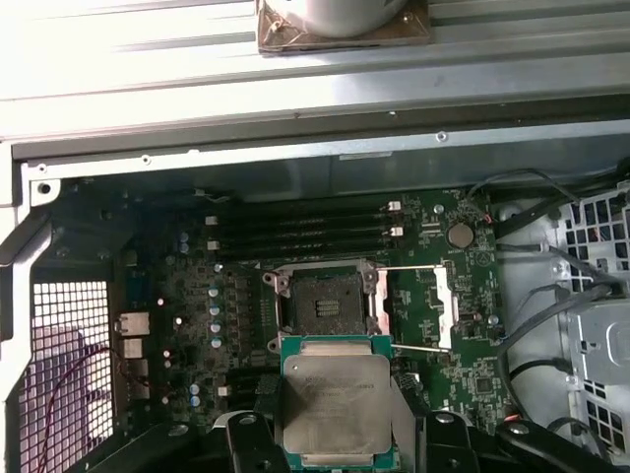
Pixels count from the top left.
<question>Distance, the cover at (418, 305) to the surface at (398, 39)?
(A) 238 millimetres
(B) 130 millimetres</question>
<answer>(A)</answer>
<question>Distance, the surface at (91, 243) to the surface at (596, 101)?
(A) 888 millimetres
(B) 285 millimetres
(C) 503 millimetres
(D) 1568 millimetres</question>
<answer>(B)</answer>
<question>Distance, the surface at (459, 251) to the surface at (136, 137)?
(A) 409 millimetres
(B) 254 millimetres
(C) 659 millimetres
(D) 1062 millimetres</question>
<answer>(B)</answer>
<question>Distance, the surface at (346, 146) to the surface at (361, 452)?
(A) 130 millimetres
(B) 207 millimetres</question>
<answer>(A)</answer>
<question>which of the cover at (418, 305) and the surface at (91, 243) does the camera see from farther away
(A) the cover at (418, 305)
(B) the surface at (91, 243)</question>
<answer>(A)</answer>
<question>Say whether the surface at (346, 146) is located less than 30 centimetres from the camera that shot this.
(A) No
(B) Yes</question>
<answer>(B)</answer>
